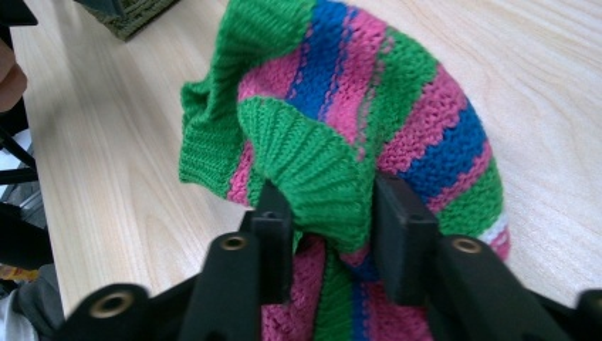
What's farther from the viewpoint: pixel [579, 171] or pixel [405, 286]? Use a full sentence. Answer: Of pixel [579, 171] and pixel [405, 286], the one with the larger depth is pixel [579, 171].
Depth reading at pixel [271, 124]? Give it in centimeters. Roughly is fine. Use a full sentence. Answer: Seen from the camera, pixel [271, 124] lies at a depth of 9 centimeters.
Tell me the distance from the viewpoint to pixel [429, 40]. Give it in centimeters. Roughly is fine. Use a full sentence. Answer: In this image, the depth of pixel [429, 40] is roughly 17 centimeters.
Tell me how far into the scene pixel [355, 74] sits, measured from the camera. Give it in centimeters. Roughly is fine. Use a full sentence. Answer: Pixel [355, 74] has a depth from the camera of 9 centimeters.
Along the viewing direction, how far away is pixel [574, 73]? Give it in centimeters. Roughly is fine. Use a full sentence. Answer: The distance between the lens and pixel [574, 73] is 13 centimeters.
How far back from the lens is pixel [237, 33]? Give it in centimeters. Roughly is fine. Use a full sentence. Answer: The depth of pixel [237, 33] is 9 centimeters.
